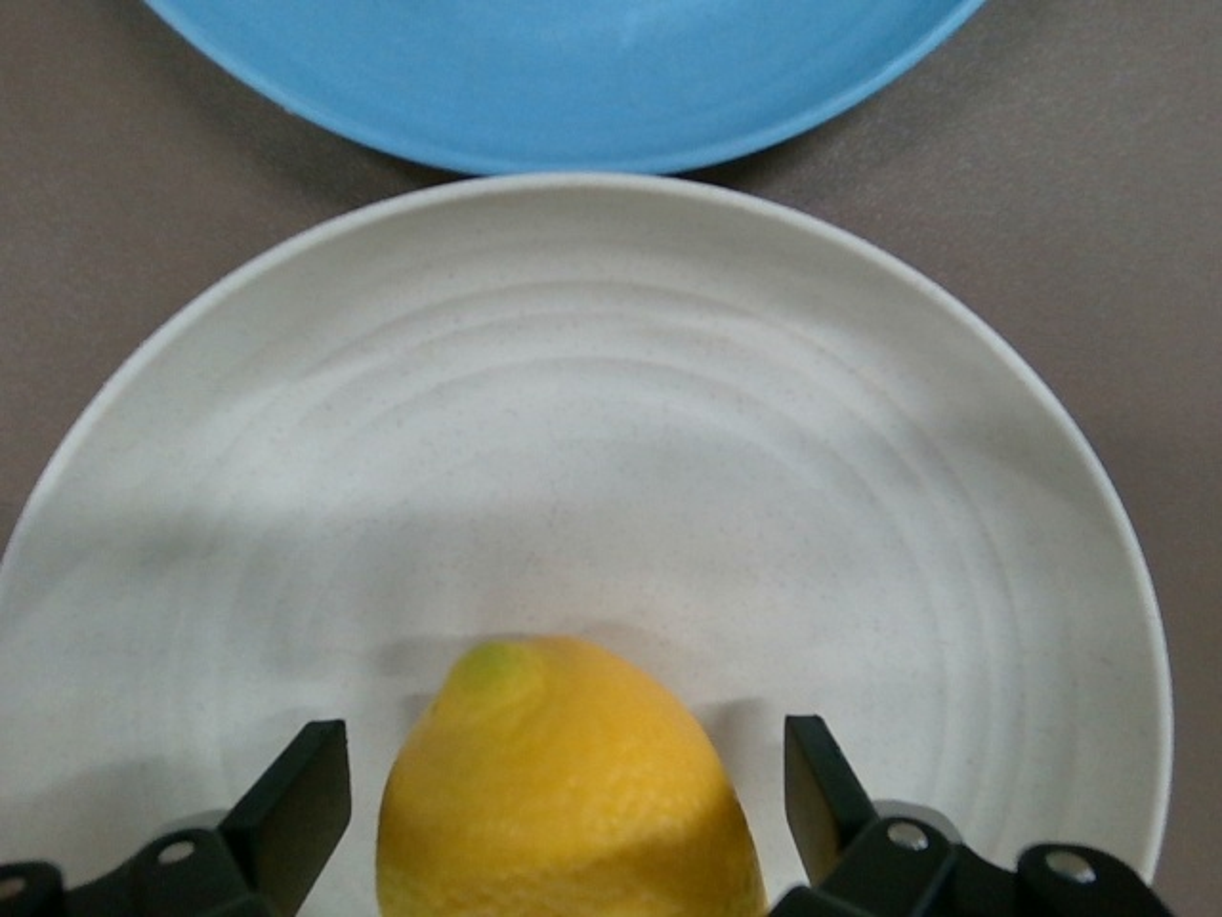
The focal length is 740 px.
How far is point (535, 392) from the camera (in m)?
0.15
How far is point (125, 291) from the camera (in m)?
0.16
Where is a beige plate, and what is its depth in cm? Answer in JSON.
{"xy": [631, 440], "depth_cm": 15.2}
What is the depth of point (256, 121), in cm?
15.4
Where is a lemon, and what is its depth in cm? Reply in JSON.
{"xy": [575, 784], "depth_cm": 11.8}
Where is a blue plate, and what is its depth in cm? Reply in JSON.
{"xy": [575, 79], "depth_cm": 14.3}
